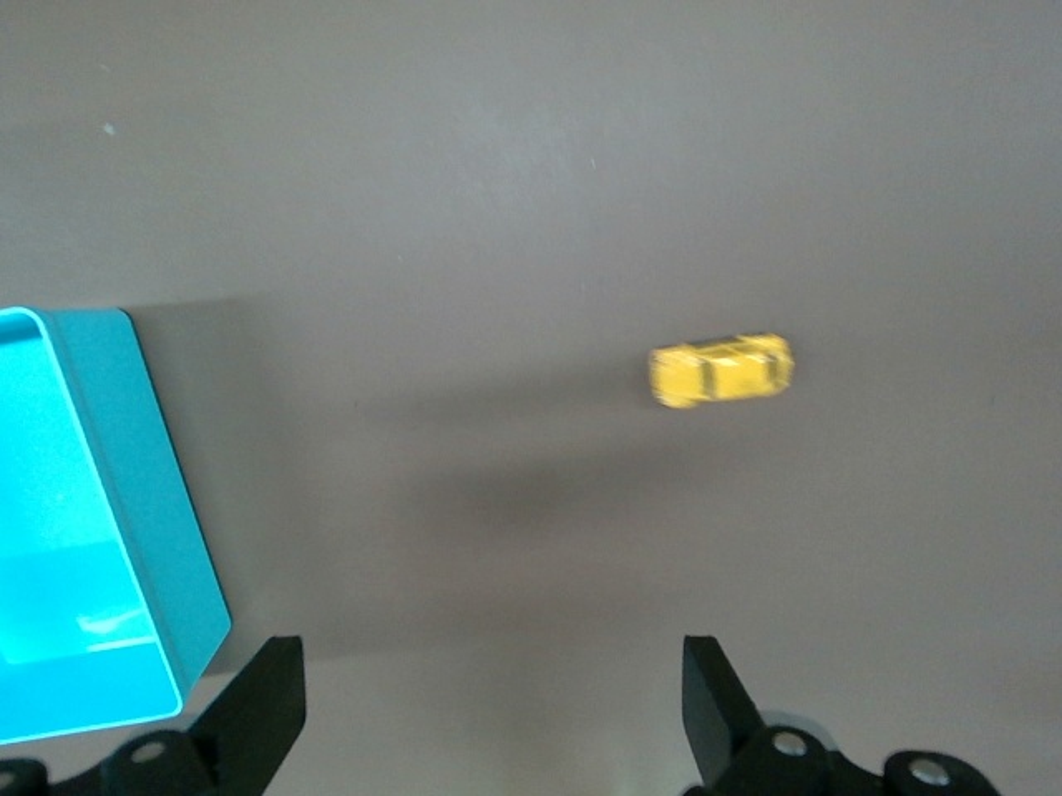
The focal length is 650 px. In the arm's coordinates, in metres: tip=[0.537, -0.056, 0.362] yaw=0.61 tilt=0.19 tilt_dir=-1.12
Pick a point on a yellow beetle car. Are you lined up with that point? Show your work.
Yellow beetle car: pixel (747, 365)
Going straight down, the gripper lands at: (537, 355)
Error right in the picture ≈ 0.157 m
Error up in the picture ≈ -0.001 m
Picture right, in the arm's axes = (cos(yaw), sin(yaw)) = (cos(0.61), sin(0.61)) = (0.820, 0.573)
Picture up, in the arm's axes = (-sin(yaw), cos(yaw)) = (-0.573, 0.820)
Move = error right × picture right + error up × picture up = 0.157 × (0.820, 0.573) + (-0.001) × (-0.573, 0.820) = (0.129, 0.089) m
New position = tip + move = (0.537, -0.056) + (0.129, 0.089) = (0.666, 0.033) m
Length of the move = √(0.129² + 0.089²) = 0.157 m
Lined up (within 0.02 m)? 0.157 ≥ 0.02, so no
